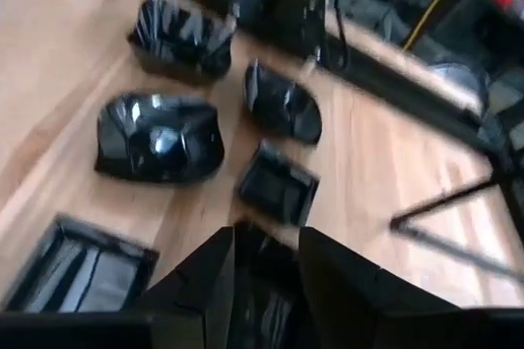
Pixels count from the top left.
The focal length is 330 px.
1. After flipping this image so left swaps with right, is the mini shaped plates at pixel (157, 137) on the left or right?
right
2. The mini shaped plates at pixel (157, 137) should sit in the middle of the final image. Trimming is not allowed, only adding canvas: which side, left or right?
left
